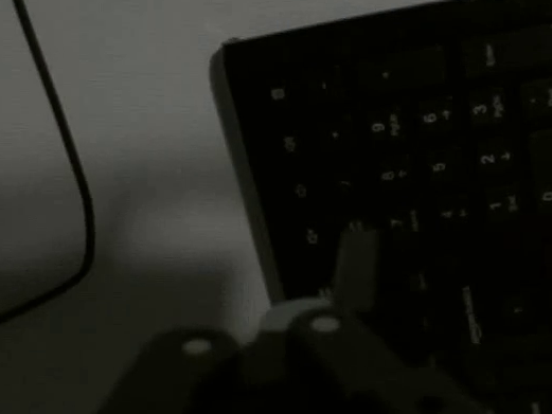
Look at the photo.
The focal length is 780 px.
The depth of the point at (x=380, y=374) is 10.3 centimetres.
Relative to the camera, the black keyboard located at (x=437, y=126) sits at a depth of 28.6 centimetres.
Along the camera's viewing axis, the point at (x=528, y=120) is 28.1 centimetres out.
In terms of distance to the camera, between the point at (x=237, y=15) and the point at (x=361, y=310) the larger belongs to the point at (x=237, y=15).
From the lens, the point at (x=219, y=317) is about 36.4 centimetres away.
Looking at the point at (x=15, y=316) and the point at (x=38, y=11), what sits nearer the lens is the point at (x=38, y=11).
